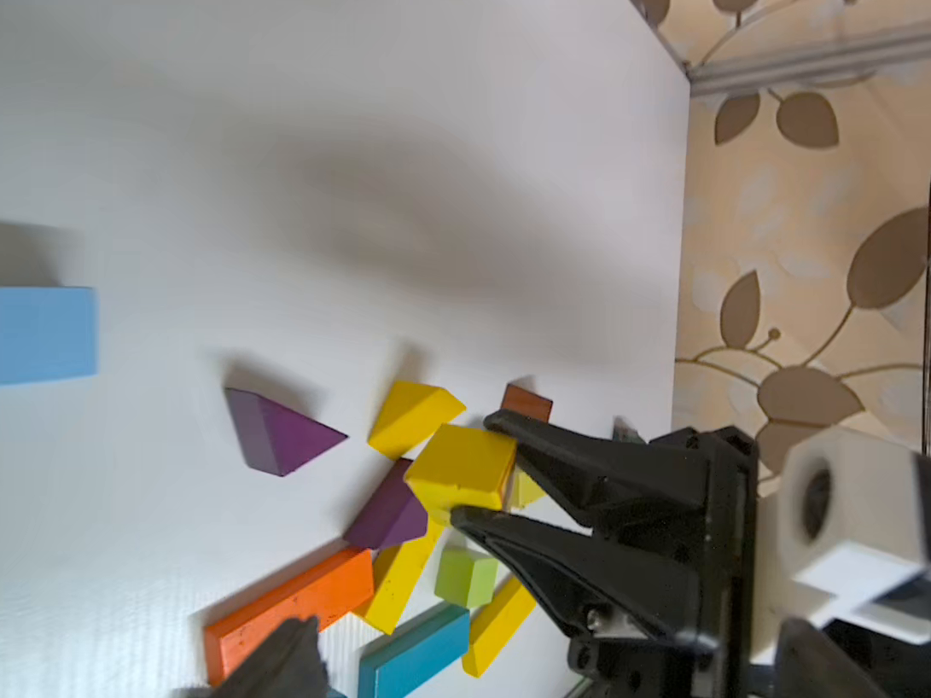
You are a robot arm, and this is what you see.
Question: distance from fingertips to the small yellow block at (461, 469) (mm)? A rough figure will do. Return JSON.
Answer: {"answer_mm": 101}

Question: For alignment with the pale blue block at (29, 328), would you move the gripper left or right? Return JSON.
Answer: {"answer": "left"}

Question: Project the fingertip-to-pale blue block at (29, 328) vector onto the approach axis: how long is it (mm)? A rough figure will do. Return JSON.
Answer: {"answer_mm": 104}

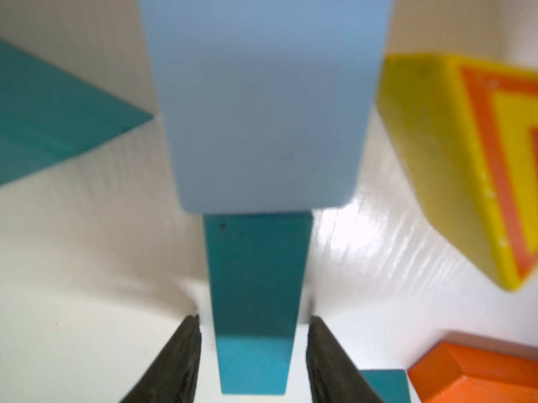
Question: distance from fingertips to the small teal block at (387, 381) (mm)? A rough figure will do. Return JSON.
Answer: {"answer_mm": 71}

